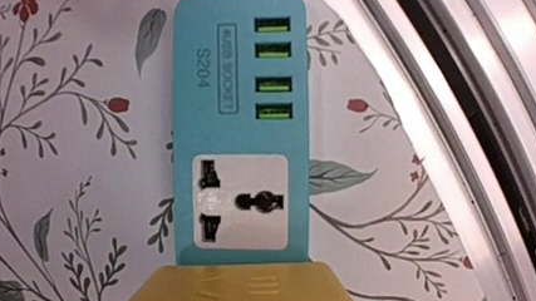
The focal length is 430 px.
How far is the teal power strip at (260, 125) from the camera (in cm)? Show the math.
Actual size ≈ 4.8 cm
Edges: (173, 125), (309, 125)
Size in the image = 309 - 173 = 136 px
Distance = focal length · actual size / size in the image = 430 · 4.8 / 136 = 15.2 cm
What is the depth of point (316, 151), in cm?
17.5
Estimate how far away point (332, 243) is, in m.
0.176
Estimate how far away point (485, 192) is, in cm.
17.1
